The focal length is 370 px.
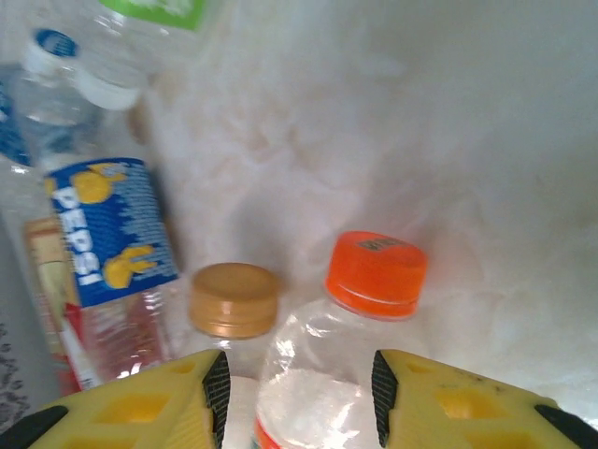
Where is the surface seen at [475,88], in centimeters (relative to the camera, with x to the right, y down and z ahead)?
(5.3, -4.2, 10.9)

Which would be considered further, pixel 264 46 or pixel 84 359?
pixel 84 359

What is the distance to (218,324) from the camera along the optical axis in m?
0.15

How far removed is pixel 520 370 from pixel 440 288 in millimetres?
34

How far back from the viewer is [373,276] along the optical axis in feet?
0.36

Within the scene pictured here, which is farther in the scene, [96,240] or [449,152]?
[96,240]

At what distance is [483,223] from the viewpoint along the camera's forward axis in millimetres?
114

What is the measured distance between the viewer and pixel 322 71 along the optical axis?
0.14 metres

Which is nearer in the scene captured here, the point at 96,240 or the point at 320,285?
the point at 320,285

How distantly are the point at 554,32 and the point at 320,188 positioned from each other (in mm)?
90

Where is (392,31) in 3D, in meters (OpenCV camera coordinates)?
(0.031, -0.066, 0.122)

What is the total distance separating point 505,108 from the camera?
105mm

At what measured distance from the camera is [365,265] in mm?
110

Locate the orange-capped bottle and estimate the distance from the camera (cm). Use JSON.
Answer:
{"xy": [322, 374], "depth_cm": 15.0}

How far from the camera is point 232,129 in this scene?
184 millimetres

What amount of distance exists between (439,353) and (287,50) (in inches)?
5.25

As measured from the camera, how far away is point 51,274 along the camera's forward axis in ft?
0.76

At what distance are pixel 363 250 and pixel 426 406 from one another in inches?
2.11
